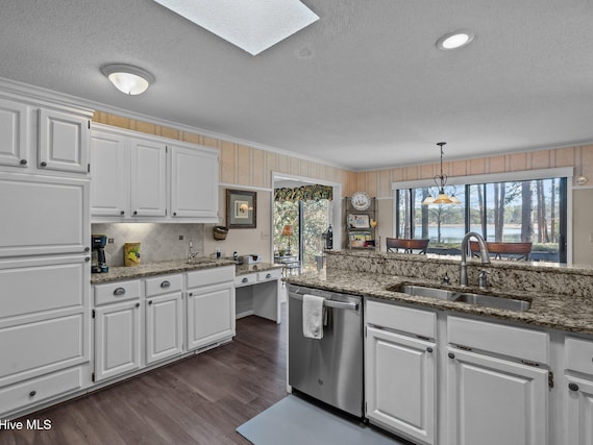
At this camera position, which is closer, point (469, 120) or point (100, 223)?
point (100, 223)

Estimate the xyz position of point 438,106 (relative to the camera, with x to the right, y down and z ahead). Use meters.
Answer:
(1.39, -1.14, 3.12)

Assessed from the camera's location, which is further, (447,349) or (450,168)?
(450,168)

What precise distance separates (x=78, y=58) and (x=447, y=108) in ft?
10.5

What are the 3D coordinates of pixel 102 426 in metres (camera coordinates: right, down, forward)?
(-1.28, 1.35, 2.04)

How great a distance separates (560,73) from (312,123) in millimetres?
2185

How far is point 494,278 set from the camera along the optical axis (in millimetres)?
2085

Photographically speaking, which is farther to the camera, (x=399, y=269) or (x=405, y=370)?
(x=399, y=269)

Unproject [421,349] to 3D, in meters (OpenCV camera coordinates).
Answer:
(0.70, 0.72, 1.78)

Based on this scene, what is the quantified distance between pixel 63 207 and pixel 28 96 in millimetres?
789

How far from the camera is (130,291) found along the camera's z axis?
2594 mm

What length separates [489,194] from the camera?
5.48 m

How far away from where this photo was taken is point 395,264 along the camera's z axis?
8.34 ft

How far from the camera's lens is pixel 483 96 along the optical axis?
9.36 ft

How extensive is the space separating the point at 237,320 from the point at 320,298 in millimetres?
2399

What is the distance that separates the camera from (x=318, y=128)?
3.83 metres

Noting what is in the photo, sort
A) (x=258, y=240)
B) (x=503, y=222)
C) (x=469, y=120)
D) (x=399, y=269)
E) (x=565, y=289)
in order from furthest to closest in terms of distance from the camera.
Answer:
(x=503, y=222) → (x=258, y=240) → (x=469, y=120) → (x=399, y=269) → (x=565, y=289)

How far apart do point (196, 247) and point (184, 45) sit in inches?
92.1

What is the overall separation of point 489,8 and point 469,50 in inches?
16.9

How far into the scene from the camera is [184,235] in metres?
3.65

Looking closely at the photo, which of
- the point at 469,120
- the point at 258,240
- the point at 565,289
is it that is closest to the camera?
the point at 565,289

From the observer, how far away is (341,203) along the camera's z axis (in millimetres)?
6405

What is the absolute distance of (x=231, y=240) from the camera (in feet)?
13.7
